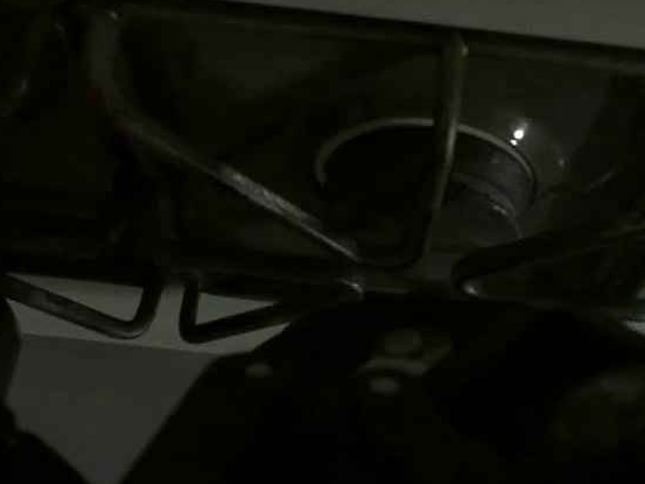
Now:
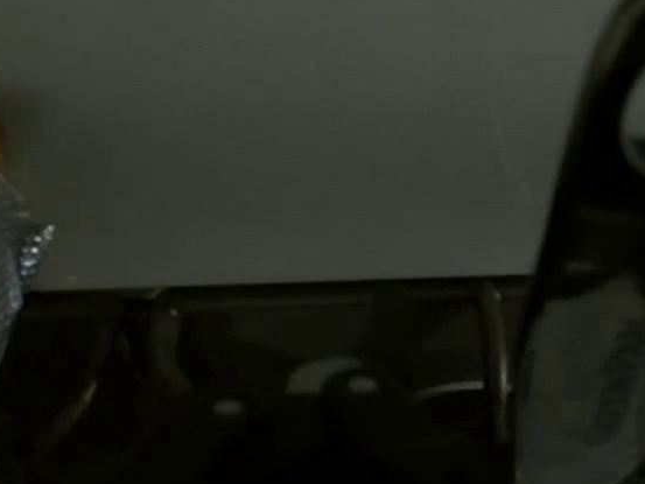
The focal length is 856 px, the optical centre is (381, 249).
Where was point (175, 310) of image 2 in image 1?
[115, 13]
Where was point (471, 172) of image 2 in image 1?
out of view
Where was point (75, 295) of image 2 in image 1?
out of view
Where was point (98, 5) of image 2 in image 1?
out of view
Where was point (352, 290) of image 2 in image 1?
[309, 20]
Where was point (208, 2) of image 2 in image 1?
out of view
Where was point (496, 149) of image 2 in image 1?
out of view
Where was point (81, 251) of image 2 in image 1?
out of view
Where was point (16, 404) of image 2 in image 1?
out of view
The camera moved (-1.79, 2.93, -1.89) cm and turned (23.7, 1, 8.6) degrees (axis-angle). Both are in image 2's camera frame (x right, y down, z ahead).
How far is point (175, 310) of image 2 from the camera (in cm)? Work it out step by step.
In image 1: (115, 13)
Lens distortion: small
Corrected for the turn = (115, 13) rotated by (-23.7, -1, -8.6) degrees = (98, 415)
Disparity in y = 415 − 310 = 105 px
Pixels from centre = 415 − 249 = 166 px
Depth = (focal length × move down − pixels from centre × move ahead) ÷ disparity = (856 × 2.93 − 166 × (-1.89)) ÷ 105 = (2508.08 − (-313.74)) ÷ 105 = 2821.82 ÷ 105 = 26.9 cm
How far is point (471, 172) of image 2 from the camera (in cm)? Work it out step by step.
In image 1: out of view, so can't triangulate
Depth ≈ 24.3 cm
